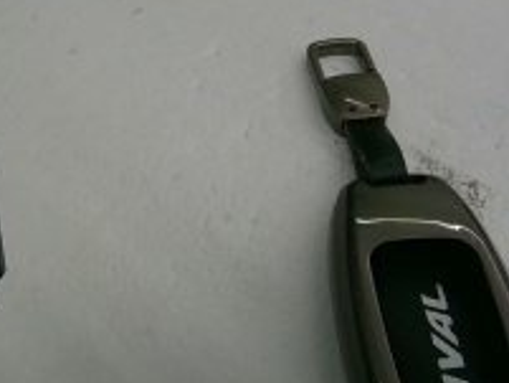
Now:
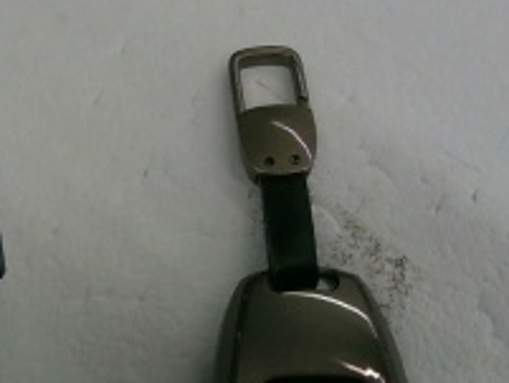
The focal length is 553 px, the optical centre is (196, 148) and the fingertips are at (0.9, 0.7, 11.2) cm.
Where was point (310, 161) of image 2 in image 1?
[385, 108]
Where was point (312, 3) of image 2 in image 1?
[368, 13]
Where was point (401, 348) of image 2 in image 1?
[487, 232]
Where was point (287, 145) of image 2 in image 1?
[365, 98]
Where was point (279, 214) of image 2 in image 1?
[367, 142]
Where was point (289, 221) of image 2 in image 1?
[376, 145]
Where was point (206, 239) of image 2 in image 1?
[303, 176]
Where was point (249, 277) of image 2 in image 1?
[349, 183]
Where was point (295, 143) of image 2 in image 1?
[371, 96]
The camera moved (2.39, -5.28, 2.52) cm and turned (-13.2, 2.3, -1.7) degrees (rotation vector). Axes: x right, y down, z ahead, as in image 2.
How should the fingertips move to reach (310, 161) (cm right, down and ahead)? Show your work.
In image 1: (385, 108)
Lens distortion: small
Corrected for the turn = (385, 108) rotated by (13.2, -2.3, 1.7) degrees = (371, -18)
Parallax in y = -18 − 161 = -179 px
Pixels from centre = -18 − 148 = -166 px
Depth = (focal length × move down − pixels from centre × move ahead) ÷ parallax = (553 × (-5.28) − (-166) × 2.52) ÷ (-179) = (-2919.84 − (-418.32)) ÷ (-179) = -2501.52 ÷ (-179) = 14.0 cm
Right of the camera = (x − centre x) × depth ÷ focal length = (310 − 196) × 14.0 ÷ 553 = 2.9 cm
Down from the camera = (y − centre y) × depth ÷ focal length = (161 − 148) × 14.0 ÷ 553 = 0.3 cm
From the fingertips = (right, down, depth) − fingertips = (2.9, 0.3, 14.0) − (0.9, 0.7, 11.2) = (2.0, -0.4, 2.8) cm
If I closed now, would that point be between the fingertips? no
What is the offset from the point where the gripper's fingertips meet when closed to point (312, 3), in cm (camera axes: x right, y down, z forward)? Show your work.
In image 1: (368, 13)
Lens distortion: small
Corrected for the turn = (368, 13) rotated by (13.2, -2.3, 1.7) degrees = (364, -125)
Parallax in y = -125 − 3 = -128 px
Pixels from centre = -125 − 148 = -273 px
Depth = (focal length × move down − pixels from centre × move ahead) ÷ parallax = (553 × (-5.28) − (-273) × 2.52) ÷ (-128) = (-2919.84 − (-687.96)) ÷ (-128) = -2231.88 ÷ (-128) = 17.4 cm
Right of the camera = (x − centre x) × depth ÷ focal length = (312 − 196) × 17.4 ÷ 553 = 3.6 cm
Down from the camera = (y − centre y) × depth ÷ focal length = (3 − 148) × 17.4 ÷ 553 = -4.6 cm
From the fingertips = (right, down, depth) − fingertips = (3.6, -4.6, 17.4) − (0.9, 0.7, 11.2) = (2.7, -5.3, 6.2) cm
If I closed now, would that point be between the fingertips? no
